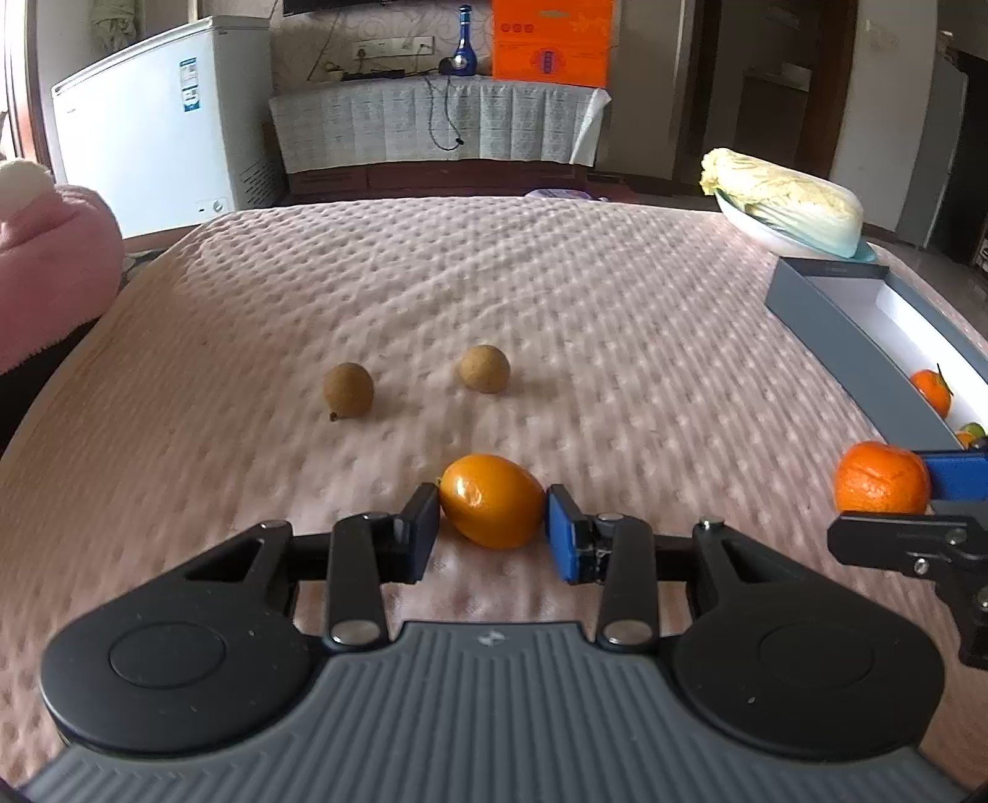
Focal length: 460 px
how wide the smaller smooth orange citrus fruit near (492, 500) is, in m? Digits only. 0.036
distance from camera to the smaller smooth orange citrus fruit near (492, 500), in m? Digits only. 0.142
